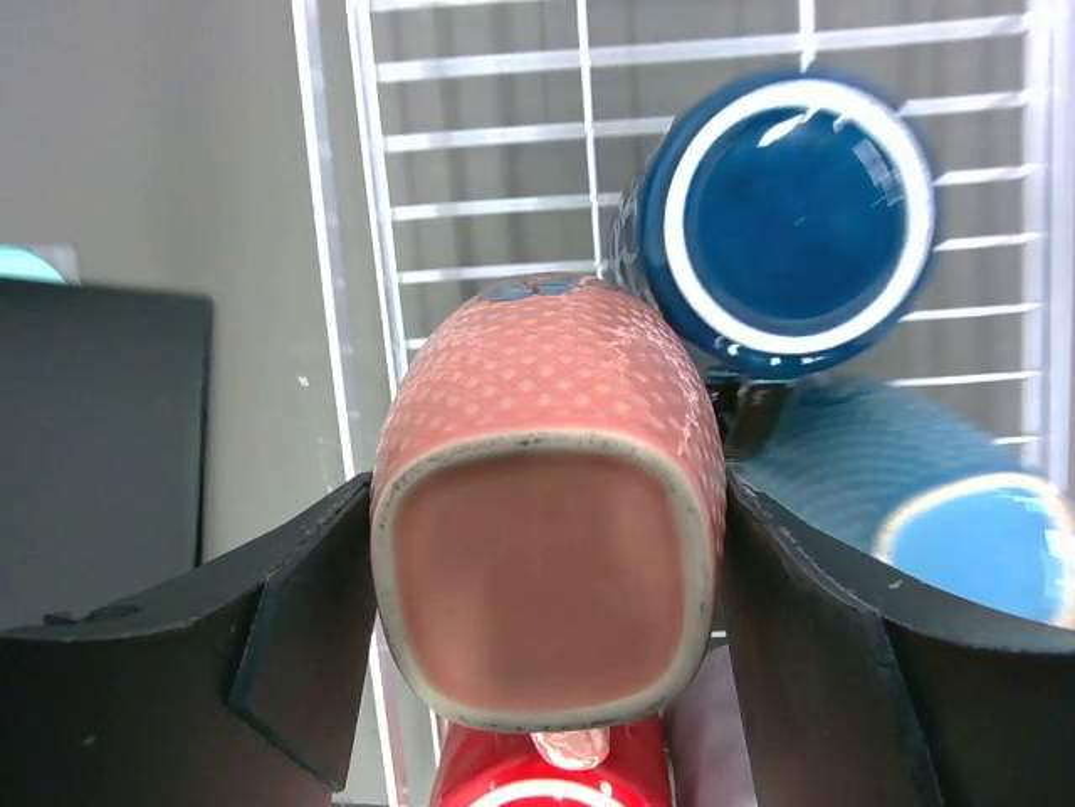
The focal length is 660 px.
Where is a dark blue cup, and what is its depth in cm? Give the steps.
Location: (775, 227)
Edges: (699, 347), (873, 95)
Size in the image = sqrt((873 - 699)^2 + (347 - 95)^2) = 306 px
Real size: about 7.9 cm
Distance = focal length * real size / size in the image = 660 * 7.9 / 306 = 17.0 cm
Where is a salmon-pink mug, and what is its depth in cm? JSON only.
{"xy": [550, 469], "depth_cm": 9.9}
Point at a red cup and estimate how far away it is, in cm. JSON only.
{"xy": [491, 769], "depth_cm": 20.4}
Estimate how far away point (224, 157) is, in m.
0.304
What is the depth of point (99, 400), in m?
0.319
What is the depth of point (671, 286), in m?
0.177
